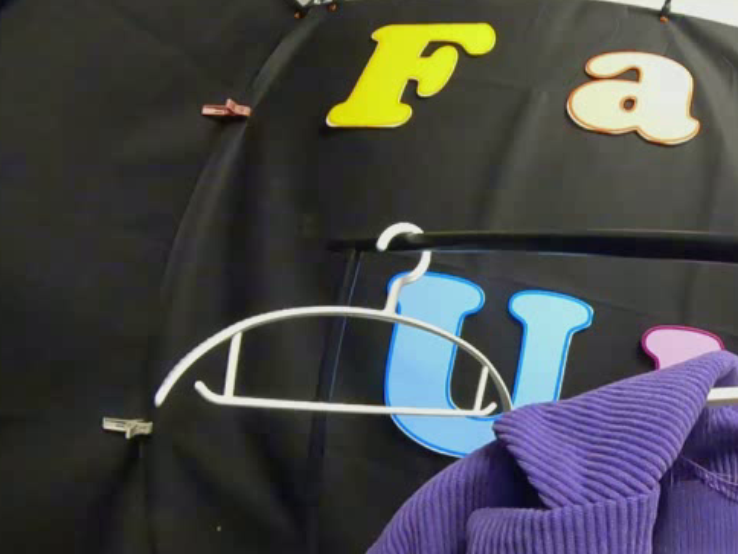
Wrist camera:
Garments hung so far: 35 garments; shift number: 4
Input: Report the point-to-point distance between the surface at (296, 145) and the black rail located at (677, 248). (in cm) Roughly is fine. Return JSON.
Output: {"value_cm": 88}
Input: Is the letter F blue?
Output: No, it's yellow.
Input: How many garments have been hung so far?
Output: So far, 35 garments have been hung.
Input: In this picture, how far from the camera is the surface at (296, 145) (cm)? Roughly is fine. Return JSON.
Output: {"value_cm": 98}
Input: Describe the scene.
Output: A white hanger hangs from a black rail in front of a black fabric backdrop decorated with large colorful letters. A purple ribbed garment fills the lower right corner. Small clips are attached to the backdrop on the left.
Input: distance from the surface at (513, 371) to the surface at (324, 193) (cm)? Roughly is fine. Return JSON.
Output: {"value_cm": 51}
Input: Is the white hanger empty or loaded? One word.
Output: Empty
